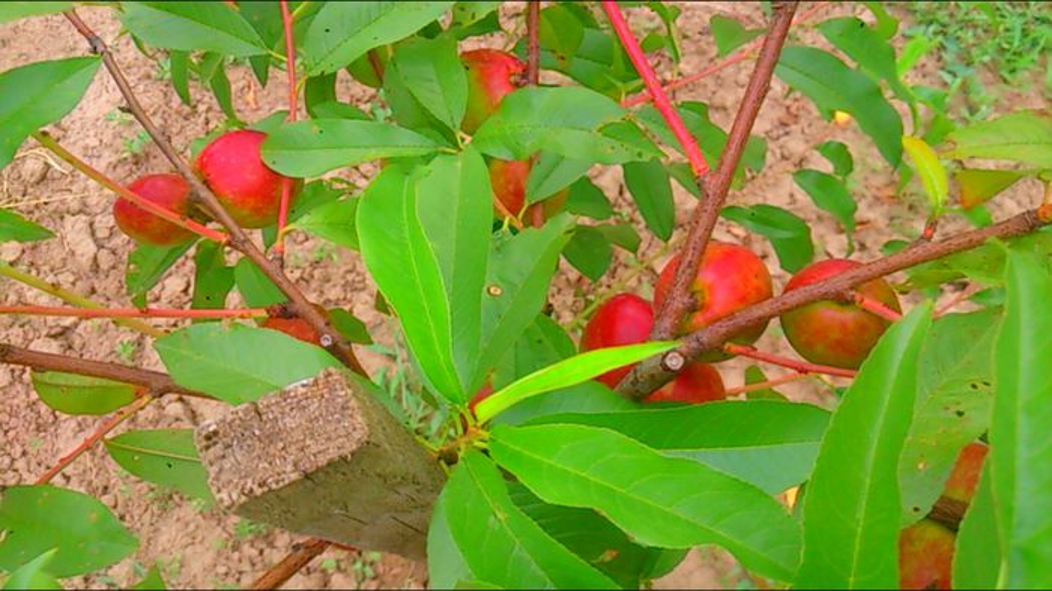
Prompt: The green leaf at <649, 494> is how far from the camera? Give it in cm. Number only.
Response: 47.9

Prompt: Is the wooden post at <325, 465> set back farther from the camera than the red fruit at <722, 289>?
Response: No.

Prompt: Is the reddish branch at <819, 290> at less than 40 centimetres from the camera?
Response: No.

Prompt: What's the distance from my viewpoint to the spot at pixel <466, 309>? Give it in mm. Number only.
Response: 549

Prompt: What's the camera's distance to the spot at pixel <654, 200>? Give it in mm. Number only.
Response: 863

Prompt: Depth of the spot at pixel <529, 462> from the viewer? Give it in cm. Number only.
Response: 50.1

